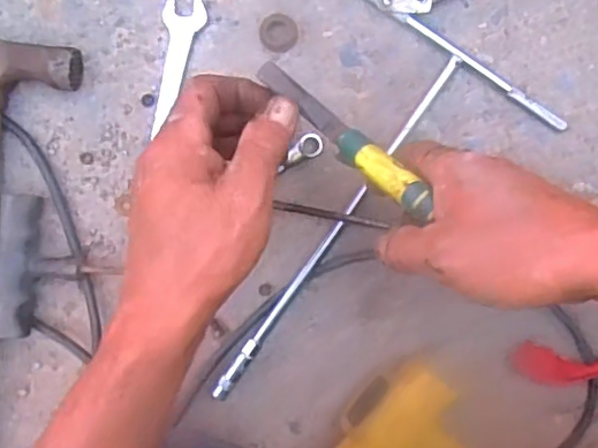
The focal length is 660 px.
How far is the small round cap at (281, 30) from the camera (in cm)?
45.8
